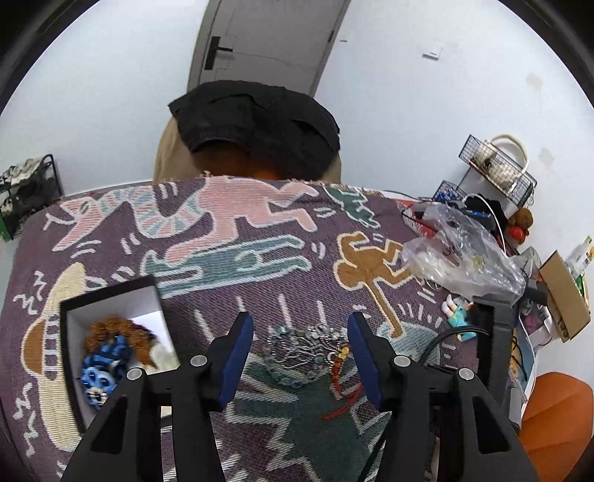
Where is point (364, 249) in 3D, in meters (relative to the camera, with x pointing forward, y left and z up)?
(0.364, -0.107, 0.013)

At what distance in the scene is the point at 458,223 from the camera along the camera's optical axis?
387 millimetres

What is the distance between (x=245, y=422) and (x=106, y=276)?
22.3cm

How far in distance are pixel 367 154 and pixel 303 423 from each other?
1.21m

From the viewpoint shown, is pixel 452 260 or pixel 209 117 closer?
pixel 452 260

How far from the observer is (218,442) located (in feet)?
0.45

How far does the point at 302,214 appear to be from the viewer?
0.39 metres

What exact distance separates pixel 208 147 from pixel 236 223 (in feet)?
0.89

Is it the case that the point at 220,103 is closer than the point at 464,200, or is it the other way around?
the point at 220,103

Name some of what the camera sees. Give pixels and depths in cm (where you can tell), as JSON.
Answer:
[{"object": "black jacket", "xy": [256, 126], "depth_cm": 50.5}, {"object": "brown bead bracelet", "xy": [115, 328]}, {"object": "wire basket", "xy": [498, 167]}, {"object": "clear plastic bag", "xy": [460, 260]}]

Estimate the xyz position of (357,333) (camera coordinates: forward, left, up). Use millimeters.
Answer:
(102, -28, -36)

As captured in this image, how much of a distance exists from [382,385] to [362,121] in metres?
1.31

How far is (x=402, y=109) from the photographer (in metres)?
0.82

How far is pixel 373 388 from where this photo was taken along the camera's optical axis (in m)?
0.07

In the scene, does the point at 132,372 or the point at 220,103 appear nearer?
the point at 132,372

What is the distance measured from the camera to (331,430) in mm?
168

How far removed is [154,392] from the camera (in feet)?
0.20

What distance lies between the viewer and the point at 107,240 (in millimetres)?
230
